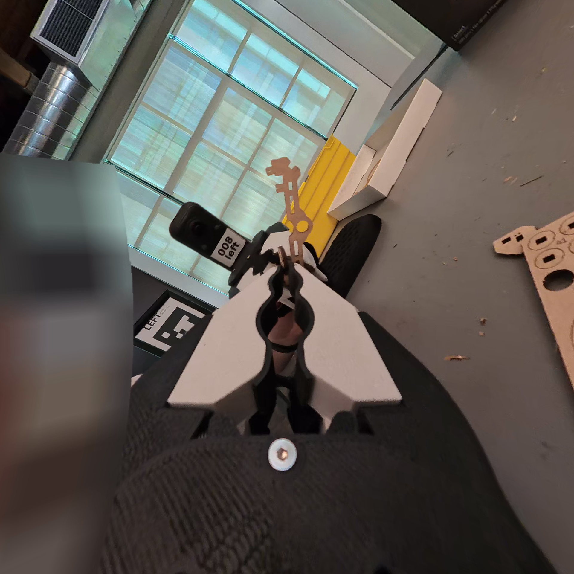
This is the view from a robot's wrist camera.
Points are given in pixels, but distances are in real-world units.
So how far is the spot at (424, 168) from the spot at (466, 91)?
Answer: Around 0.3 feet.
Estimate, in the real 3D scene, the distance from the spot at (146, 190) to the spot at (245, 155).
Answer: I'd say 3.9 feet.
Depth check: which is nearer the camera, the spot at (245, 155) or the spot at (466, 91)?
Answer: The spot at (466, 91), by the look of it.
Between the spot at (284, 300) and the spot at (146, 190), which is nearer the lens?
Answer: I'd say the spot at (284, 300).
Depth of the spot at (401, 11) from the viewer?
Answer: It's 8.1 feet away.
Let me check the distance from the spot at (284, 300) to the spot at (401, 11).
Answer: It's about 12.6 feet.
